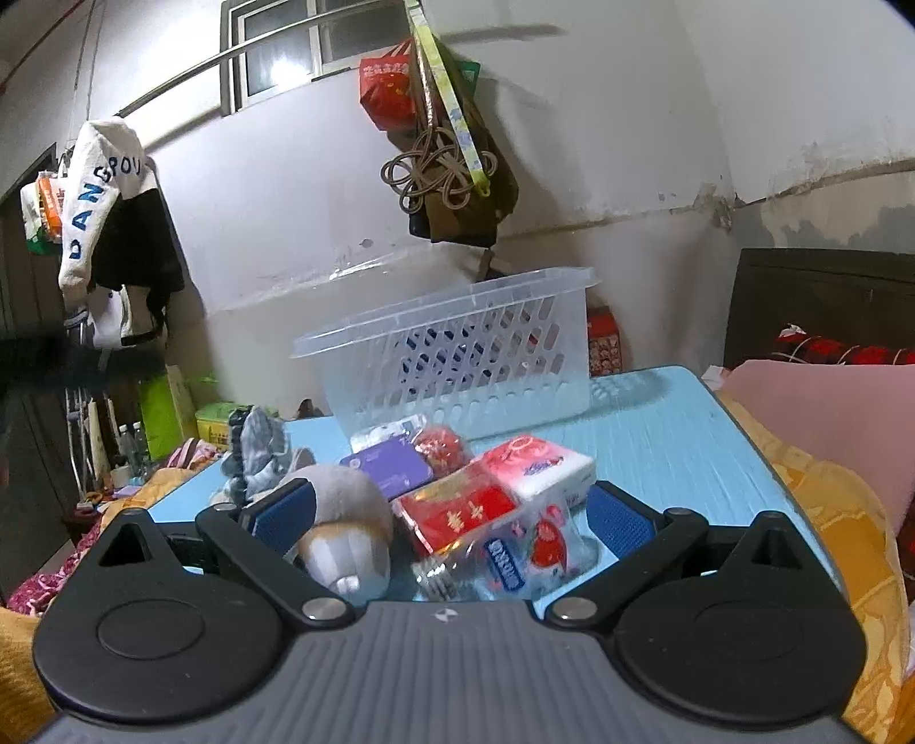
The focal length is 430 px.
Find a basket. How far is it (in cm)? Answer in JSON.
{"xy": [487, 357], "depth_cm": 35.1}
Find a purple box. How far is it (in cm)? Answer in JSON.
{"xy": [392, 463], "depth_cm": 28.3}
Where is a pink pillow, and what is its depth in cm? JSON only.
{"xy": [818, 422], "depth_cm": 53.3}
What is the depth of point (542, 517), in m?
0.191
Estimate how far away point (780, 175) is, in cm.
81.4
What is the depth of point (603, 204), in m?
1.139
